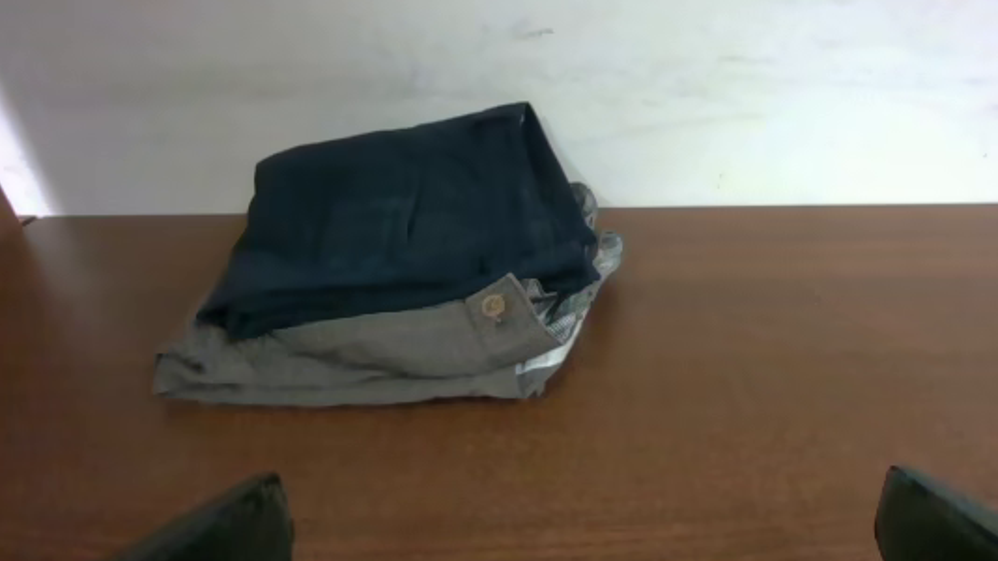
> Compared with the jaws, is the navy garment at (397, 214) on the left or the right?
left
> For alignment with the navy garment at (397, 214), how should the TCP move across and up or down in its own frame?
14 centimetres left / 8 centimetres down
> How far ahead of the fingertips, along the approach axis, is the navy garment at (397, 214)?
about 35 centimetres
